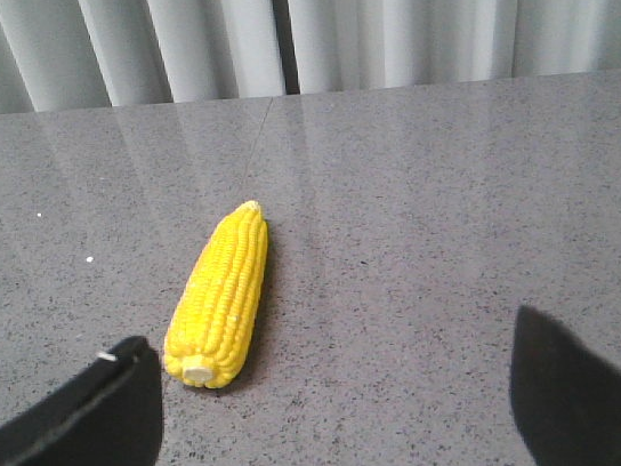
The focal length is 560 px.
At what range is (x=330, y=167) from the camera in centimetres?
57.1

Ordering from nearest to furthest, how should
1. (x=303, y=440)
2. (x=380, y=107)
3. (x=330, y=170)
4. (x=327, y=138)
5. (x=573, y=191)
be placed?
(x=303, y=440) < (x=573, y=191) < (x=330, y=170) < (x=327, y=138) < (x=380, y=107)

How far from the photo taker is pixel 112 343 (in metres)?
0.395

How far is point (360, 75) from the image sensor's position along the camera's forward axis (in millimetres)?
747

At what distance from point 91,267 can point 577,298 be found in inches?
14.61

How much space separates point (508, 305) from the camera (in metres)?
0.382

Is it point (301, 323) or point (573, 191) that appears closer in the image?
point (301, 323)

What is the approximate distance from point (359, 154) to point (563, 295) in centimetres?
26.8

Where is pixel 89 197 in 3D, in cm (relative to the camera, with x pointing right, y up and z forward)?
(-22.1, 3.6, 57.3)

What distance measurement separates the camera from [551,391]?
0.098 metres

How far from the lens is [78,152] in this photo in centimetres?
66.5

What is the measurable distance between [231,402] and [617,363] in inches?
9.10

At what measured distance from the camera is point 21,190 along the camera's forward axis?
0.601 meters

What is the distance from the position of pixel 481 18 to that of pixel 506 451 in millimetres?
549

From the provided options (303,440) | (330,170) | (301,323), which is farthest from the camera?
(330,170)

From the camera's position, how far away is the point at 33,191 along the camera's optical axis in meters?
0.595

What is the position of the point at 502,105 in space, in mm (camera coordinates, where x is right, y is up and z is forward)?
(224, 148, 645)

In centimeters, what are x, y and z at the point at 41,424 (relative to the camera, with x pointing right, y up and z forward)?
(-3.8, -2.7, 8.3)

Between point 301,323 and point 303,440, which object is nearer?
point 303,440

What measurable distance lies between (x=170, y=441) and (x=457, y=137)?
418mm

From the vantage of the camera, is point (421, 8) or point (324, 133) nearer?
point (324, 133)

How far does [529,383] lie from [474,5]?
0.666 meters

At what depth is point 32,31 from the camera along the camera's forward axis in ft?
2.406
